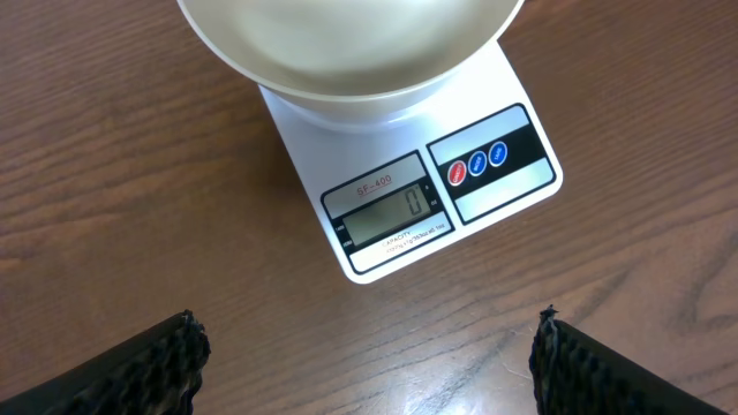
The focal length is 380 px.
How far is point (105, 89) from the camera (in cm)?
26.5
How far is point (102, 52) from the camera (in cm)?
26.9
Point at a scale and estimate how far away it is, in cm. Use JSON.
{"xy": [419, 176], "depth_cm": 23.2}
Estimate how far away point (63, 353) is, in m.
0.241
